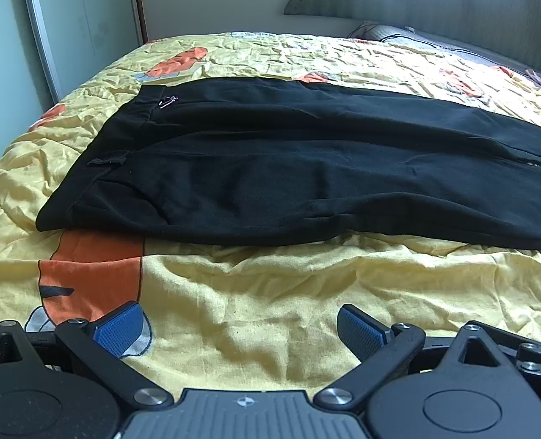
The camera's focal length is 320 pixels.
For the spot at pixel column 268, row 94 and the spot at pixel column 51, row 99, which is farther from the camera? The spot at pixel column 51, row 99
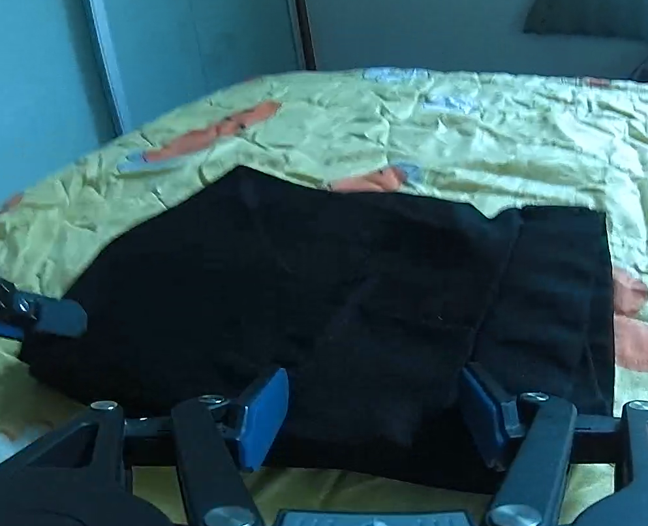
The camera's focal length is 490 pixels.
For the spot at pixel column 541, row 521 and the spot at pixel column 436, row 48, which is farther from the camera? The spot at pixel column 436, row 48
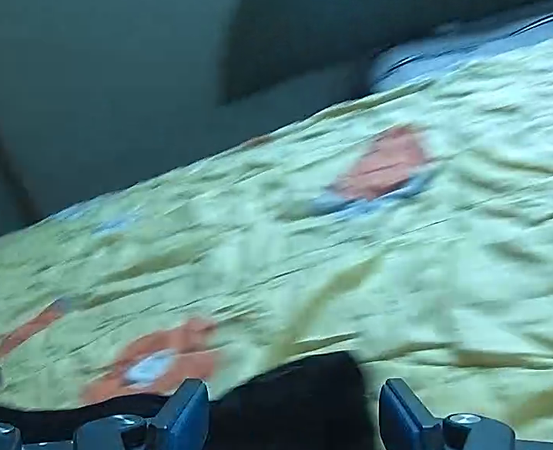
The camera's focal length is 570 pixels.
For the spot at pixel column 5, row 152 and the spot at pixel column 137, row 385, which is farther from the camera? The spot at pixel column 5, row 152
